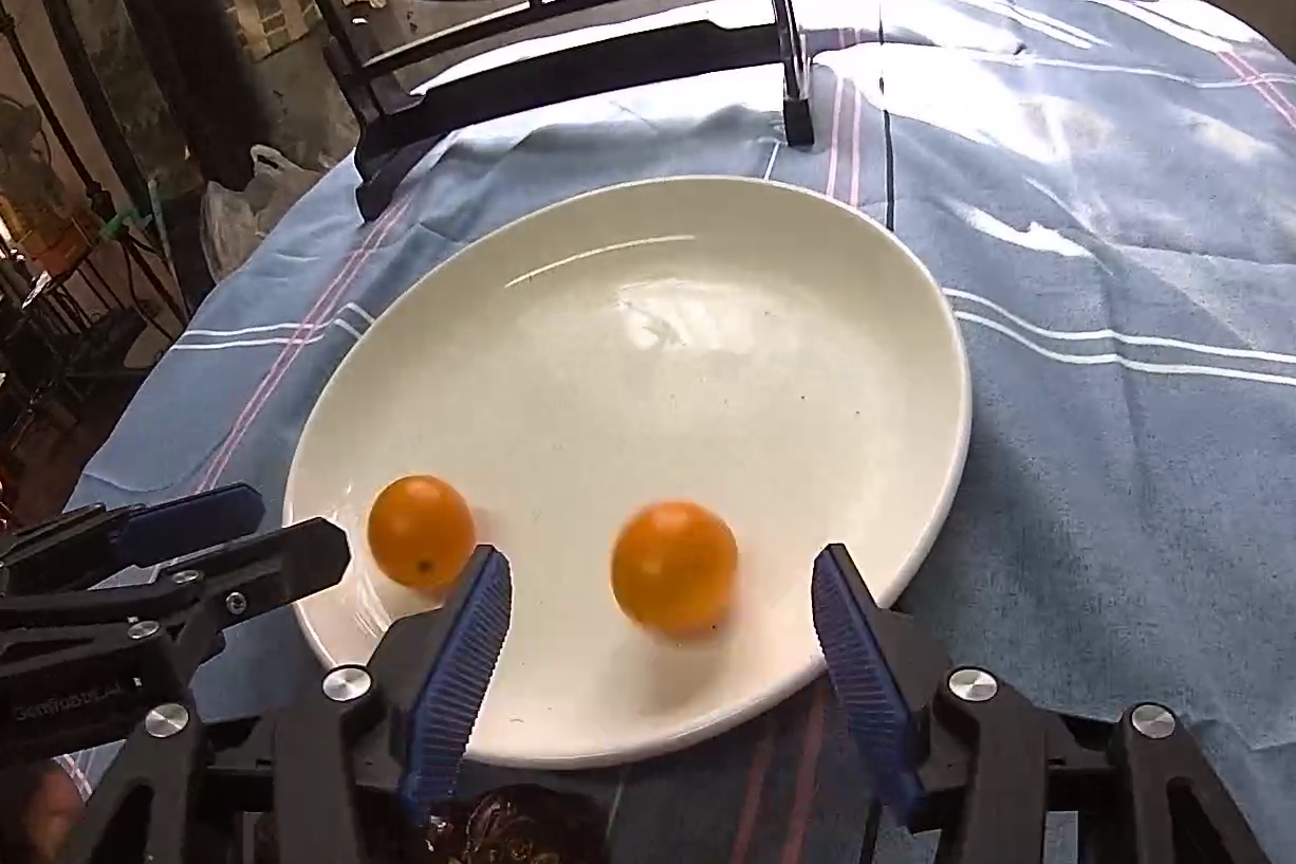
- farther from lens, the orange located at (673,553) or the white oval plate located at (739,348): white oval plate
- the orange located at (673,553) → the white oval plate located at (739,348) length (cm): 10.6
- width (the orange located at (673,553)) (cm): 3.3
